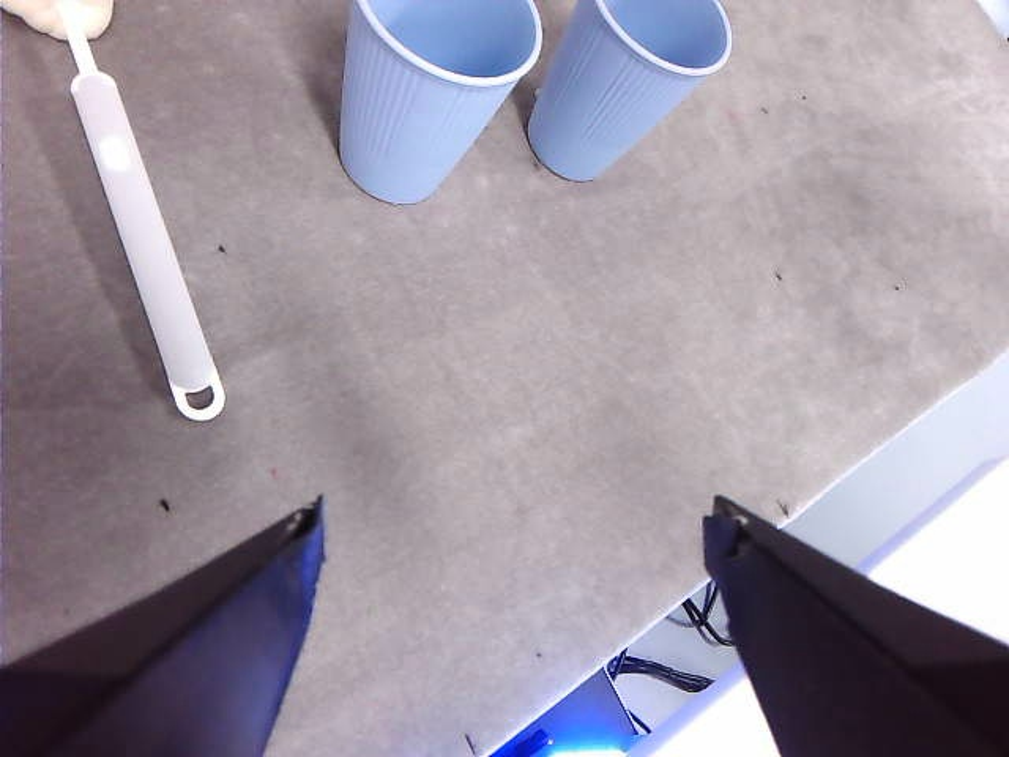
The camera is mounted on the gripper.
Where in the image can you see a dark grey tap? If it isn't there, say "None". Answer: None
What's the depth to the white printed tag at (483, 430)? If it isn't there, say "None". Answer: None
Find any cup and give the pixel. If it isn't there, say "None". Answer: (618, 87)
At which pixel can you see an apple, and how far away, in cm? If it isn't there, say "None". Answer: None
